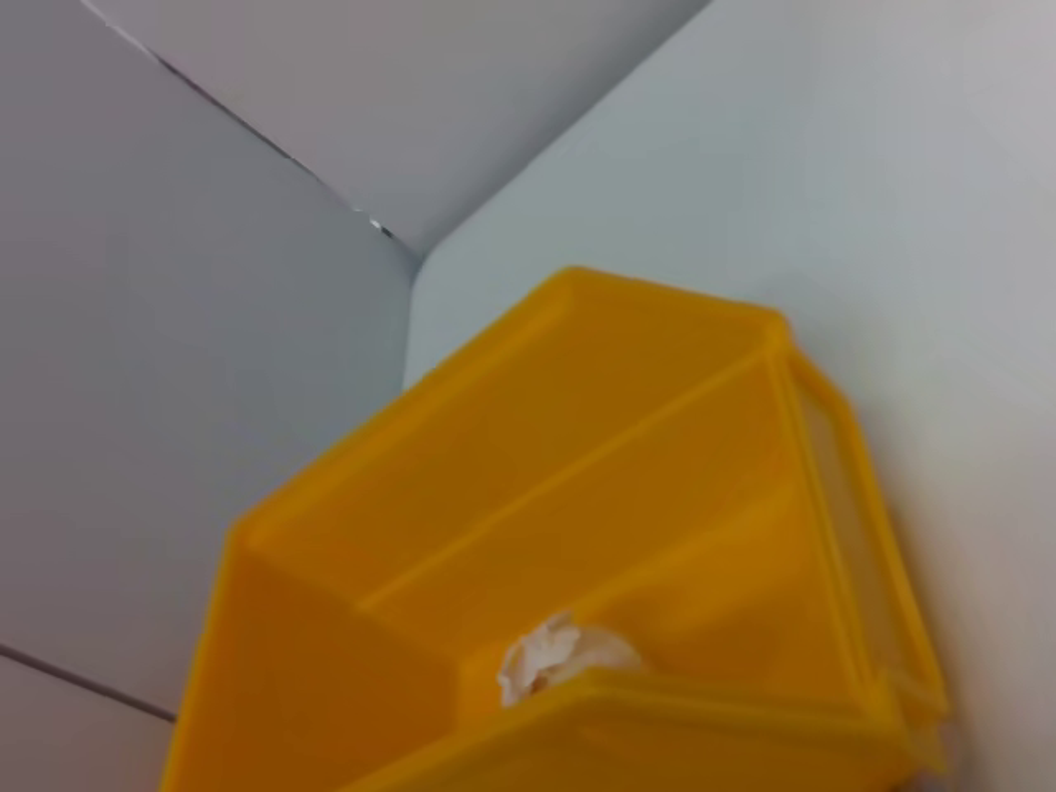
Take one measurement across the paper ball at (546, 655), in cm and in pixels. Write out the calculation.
Actual size ≈ 4.0 cm
Edges: (501, 669), (618, 635)
Size in the image = √((618 - 501)² + (669 - 635)²) = 122 px
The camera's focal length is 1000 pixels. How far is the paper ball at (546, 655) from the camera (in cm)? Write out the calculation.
Depth = focal length × actual size / size in the image = 1000 × 4.0 / 122 = 32.8 cm
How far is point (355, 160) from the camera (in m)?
0.695
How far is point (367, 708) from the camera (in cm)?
38.6
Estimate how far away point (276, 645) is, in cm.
37.1
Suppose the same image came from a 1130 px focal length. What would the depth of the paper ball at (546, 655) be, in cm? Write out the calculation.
Depth = focal length × actual size / size in the image = 1130 × 4.0 / 122 = 37.0 cm
